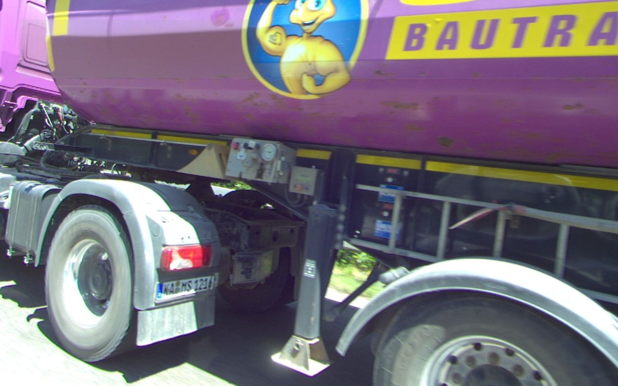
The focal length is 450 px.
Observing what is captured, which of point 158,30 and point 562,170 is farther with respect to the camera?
point 158,30

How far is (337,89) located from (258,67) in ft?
1.71

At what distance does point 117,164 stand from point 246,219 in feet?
8.00

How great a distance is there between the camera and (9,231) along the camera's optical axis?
4.22 m

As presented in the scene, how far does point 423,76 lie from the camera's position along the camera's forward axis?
6.98ft

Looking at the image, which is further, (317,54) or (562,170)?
(317,54)

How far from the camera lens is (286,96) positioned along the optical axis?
2656 mm

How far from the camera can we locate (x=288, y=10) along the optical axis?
97.0 inches

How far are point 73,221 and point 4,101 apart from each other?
1.72 meters

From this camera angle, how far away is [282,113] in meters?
2.82

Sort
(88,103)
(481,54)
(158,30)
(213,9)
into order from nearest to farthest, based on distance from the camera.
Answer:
(481,54) → (213,9) → (158,30) → (88,103)

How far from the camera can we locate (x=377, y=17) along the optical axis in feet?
7.18

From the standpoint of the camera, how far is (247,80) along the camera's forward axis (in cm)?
271

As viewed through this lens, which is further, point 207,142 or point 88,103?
point 88,103

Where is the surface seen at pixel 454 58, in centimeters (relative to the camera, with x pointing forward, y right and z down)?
(203, 67, -59)

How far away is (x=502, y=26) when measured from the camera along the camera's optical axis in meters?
1.90

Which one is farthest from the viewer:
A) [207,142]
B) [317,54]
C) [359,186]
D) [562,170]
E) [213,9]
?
[207,142]

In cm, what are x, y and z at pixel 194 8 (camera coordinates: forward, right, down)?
(282, -73, -113)

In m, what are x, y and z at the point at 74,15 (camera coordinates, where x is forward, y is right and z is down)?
(4.80, -2.54, -1.85)

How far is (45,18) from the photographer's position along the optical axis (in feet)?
14.9

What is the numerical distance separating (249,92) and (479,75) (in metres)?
1.37

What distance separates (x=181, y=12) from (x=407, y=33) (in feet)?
5.12

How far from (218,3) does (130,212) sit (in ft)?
4.68
